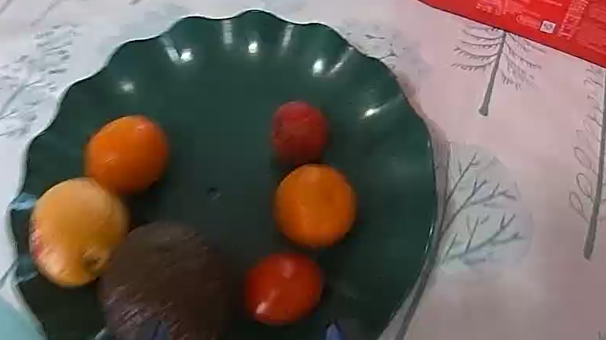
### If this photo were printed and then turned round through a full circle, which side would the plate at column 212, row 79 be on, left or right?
left

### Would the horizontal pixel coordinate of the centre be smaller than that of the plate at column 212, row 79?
no

